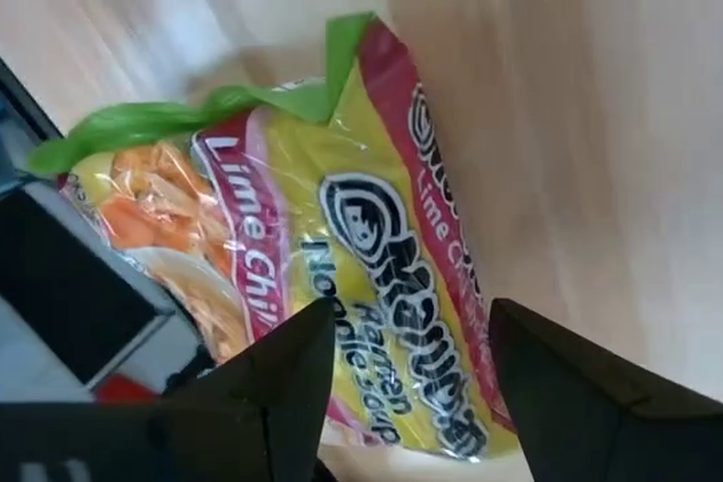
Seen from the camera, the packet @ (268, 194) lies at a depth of 94mm.
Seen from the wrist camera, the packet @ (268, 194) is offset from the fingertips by 33mm left.
